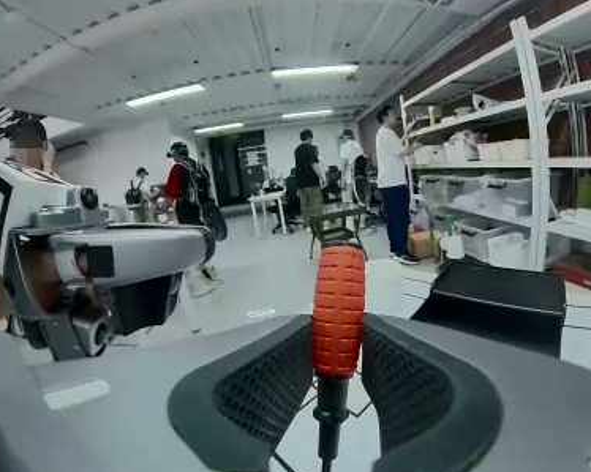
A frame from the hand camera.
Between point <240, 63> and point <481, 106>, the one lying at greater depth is point <240, 63>.
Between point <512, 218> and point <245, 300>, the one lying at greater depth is point <245, 300>.
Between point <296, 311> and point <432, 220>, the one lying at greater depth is point <432, 220>.
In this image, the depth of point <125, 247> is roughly 13 cm.
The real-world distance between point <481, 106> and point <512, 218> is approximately 112 cm.
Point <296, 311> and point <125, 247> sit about 208 cm from each other.
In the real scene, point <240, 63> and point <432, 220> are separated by 362 cm, point to point.
